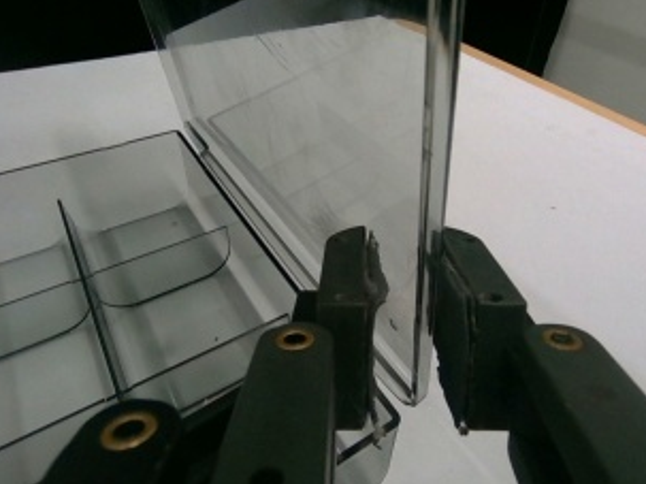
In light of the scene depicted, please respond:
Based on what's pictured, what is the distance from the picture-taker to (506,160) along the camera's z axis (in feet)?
0.965

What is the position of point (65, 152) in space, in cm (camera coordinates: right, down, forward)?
(-16.2, -5.7, 30.5)

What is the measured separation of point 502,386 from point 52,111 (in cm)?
37.2

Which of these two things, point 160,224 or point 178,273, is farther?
point 160,224

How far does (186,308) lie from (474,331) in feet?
0.517

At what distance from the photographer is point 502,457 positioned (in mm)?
153

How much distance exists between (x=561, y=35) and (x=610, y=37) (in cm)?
16.0

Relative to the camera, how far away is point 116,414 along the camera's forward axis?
6.0 centimetres

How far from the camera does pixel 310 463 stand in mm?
49

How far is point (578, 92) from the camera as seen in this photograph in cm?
151.1

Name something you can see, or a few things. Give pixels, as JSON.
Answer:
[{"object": "upright lid", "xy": [337, 124]}]

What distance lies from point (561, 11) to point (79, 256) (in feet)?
5.485

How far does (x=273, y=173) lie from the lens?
0.143m

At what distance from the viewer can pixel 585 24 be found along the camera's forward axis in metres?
1.397

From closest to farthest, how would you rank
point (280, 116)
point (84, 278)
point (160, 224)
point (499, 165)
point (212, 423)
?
point (212, 423) → point (280, 116) → point (84, 278) → point (160, 224) → point (499, 165)

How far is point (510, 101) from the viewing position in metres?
0.360

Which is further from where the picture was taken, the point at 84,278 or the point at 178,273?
the point at 178,273

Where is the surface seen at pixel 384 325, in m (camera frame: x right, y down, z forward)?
(0.013, 0.017, 0.094)
